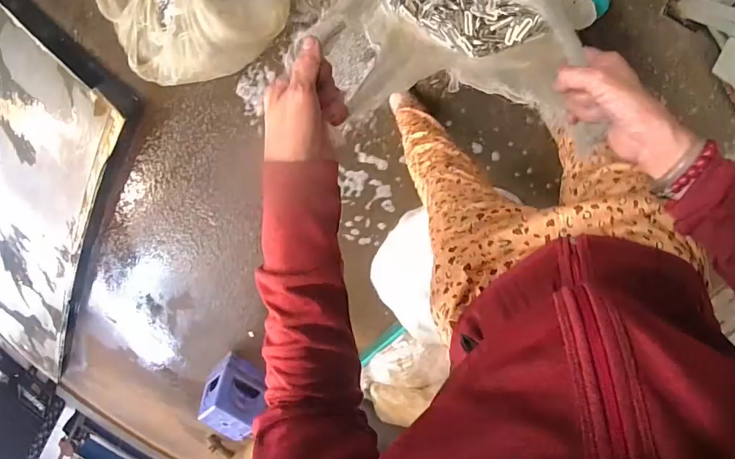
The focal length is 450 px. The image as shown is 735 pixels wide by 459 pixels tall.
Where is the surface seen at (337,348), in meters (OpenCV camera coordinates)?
(-0.025, 0.096, 0.357)

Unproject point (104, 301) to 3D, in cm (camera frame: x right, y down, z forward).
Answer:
(-134.0, 35.6, 195.9)

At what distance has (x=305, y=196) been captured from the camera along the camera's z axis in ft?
1.060

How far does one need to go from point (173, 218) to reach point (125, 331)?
0.923 metres

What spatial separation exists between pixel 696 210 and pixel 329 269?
285 mm

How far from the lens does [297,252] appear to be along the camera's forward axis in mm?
328

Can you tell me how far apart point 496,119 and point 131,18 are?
1064 millimetres

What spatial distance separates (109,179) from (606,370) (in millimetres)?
1739

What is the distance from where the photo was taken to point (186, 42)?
3.411ft

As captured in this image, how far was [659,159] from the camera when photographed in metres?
0.274

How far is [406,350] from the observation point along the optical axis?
144.7 cm

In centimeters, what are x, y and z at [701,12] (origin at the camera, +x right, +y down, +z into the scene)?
(76.6, -52.2, 74.7)

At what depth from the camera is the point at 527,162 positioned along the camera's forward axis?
1.199 m

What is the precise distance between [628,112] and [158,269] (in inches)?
69.03

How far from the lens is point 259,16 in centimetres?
102.7

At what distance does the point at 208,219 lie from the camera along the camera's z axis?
149.4 centimetres

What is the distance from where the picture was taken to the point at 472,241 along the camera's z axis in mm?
571
